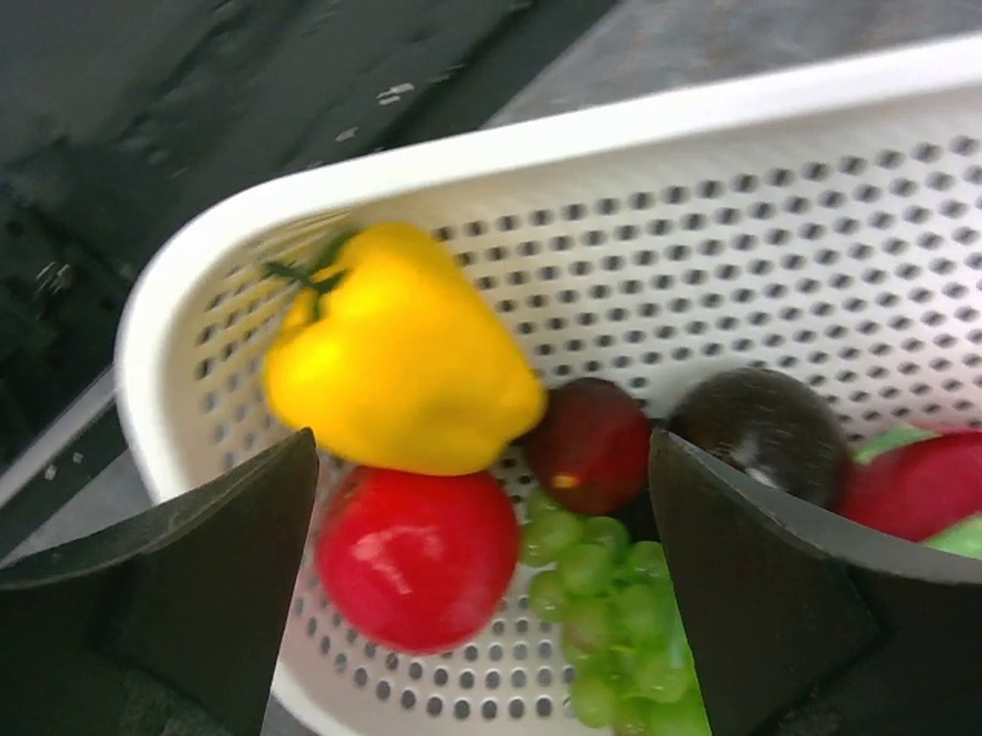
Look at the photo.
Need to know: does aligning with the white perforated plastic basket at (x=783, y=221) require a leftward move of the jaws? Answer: No.
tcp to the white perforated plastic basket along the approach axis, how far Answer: 3.8 inches.
